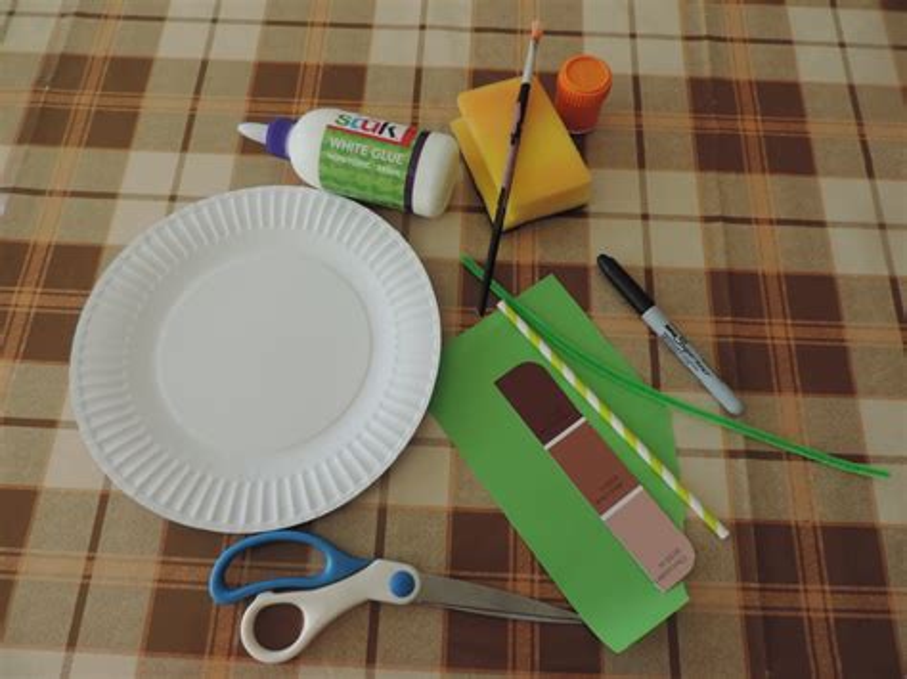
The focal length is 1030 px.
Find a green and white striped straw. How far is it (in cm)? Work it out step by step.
Pixel: (615, 421)
Edges: (498, 303), (726, 536)
Size in the image = sqrt((726 - 498)**2 + (536 - 303)**2) = 326 px
True size ~ 19.7 cm
Distance = focal length * true size / size in the image = 1030 * 19.7 / 326 = 62.2 cm
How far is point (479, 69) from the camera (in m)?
0.75
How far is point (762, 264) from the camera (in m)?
0.69
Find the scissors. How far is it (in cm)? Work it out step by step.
Pixel: (354, 591)
Edges: (209, 588), (576, 614)
Size in the image = sqrt((576 - 209)**2 + (614 - 588)**2) = 368 px
True size ~ 21.0 cm
Distance = focal length * true size / size in the image = 1030 * 21.0 / 368 = 58.8 cm
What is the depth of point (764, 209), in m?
0.70
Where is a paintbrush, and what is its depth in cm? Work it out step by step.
Pixel: (509, 165)
Edges: (479, 314), (536, 20)
Size in the image = sqrt((536 - 479)**2 + (314 - 20)**2) = 299 px
True size ~ 19.0 cm
Distance = focal length * true size / size in the image = 1030 * 19.0 / 299 = 65.5 cm
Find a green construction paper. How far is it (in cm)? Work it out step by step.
Pixel: (544, 479)
Edges: (490, 314), (640, 635)
Size in the image = sqrt((640 - 490)**2 + (635 - 314)**2) = 354 px
True size ~ 21.4 cm
Distance = focal length * true size / size in the image = 1030 * 21.4 / 354 = 62.3 cm
